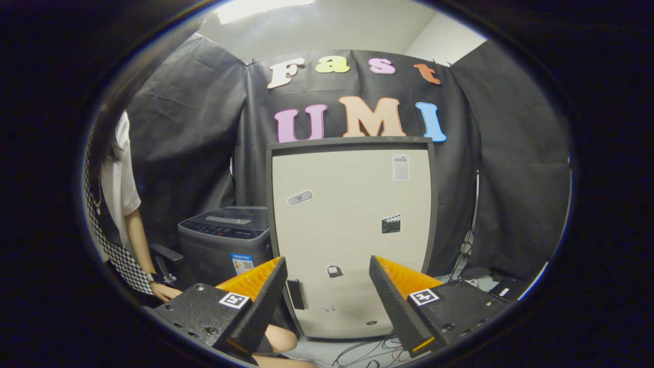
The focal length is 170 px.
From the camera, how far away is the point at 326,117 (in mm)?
795

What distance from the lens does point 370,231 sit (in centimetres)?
34.3

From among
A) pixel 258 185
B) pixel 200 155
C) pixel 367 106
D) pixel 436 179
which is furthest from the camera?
pixel 258 185

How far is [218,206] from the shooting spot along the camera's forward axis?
0.72m

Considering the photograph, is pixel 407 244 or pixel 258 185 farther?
pixel 258 185

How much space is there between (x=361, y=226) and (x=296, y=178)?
0.595 ft

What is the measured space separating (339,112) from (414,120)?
0.41 m

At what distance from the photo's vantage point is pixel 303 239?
0.35 meters

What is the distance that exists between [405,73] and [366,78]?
313mm

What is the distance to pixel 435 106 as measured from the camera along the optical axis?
29.76 inches

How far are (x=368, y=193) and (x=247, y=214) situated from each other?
45.2cm

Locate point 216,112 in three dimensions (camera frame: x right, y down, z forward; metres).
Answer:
(-0.619, -0.487, 0.652)

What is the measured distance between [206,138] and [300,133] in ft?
1.65

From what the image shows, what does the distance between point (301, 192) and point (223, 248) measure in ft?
0.94

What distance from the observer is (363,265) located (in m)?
0.35

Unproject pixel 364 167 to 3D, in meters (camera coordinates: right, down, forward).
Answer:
(0.067, -0.055, 0.336)

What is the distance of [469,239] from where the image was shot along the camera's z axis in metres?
0.85

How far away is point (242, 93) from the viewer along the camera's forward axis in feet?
2.59

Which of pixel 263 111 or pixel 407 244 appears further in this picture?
pixel 263 111

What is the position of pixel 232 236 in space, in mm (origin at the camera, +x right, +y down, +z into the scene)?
(-259, 139, 370)

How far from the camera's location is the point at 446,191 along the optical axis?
78.3cm

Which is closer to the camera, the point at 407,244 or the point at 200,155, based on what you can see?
the point at 407,244

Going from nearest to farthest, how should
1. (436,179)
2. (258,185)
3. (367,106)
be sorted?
(436,179)
(367,106)
(258,185)
